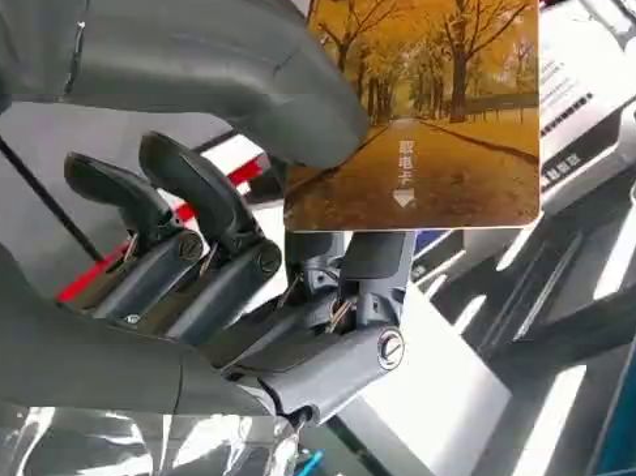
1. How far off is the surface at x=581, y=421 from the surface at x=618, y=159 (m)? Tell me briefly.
Looks like 3.86 m.
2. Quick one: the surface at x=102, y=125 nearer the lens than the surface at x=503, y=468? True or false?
true
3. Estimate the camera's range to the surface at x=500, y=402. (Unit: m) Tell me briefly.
The surface at x=500, y=402 sits about 3.82 m away.
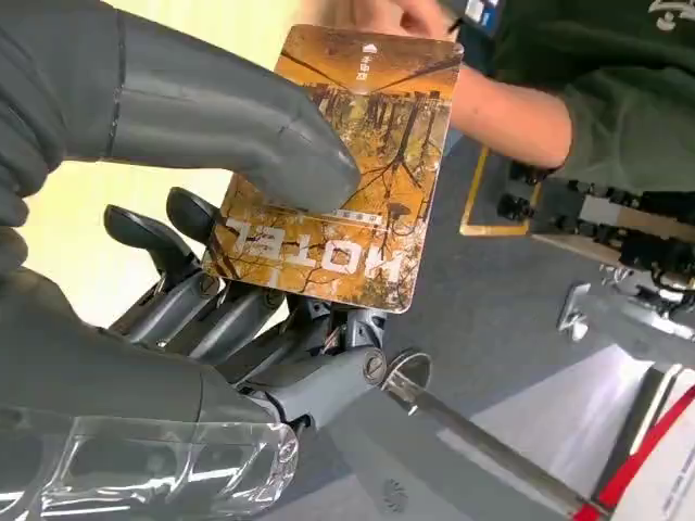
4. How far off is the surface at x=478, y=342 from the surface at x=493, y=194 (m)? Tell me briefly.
Looks like 0.82 m.
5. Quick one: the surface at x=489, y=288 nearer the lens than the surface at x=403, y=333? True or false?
false
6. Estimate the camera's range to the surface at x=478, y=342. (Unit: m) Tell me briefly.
The surface at x=478, y=342 sits about 2.45 m away.
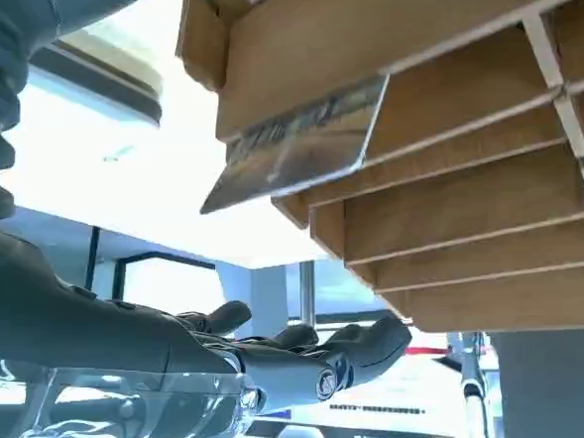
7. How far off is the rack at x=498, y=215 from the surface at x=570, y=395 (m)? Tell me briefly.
Looks like 0.17 m.
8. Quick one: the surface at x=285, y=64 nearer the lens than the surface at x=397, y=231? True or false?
true
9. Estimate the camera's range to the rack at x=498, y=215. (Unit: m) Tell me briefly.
The rack at x=498, y=215 sits about 0.15 m away.
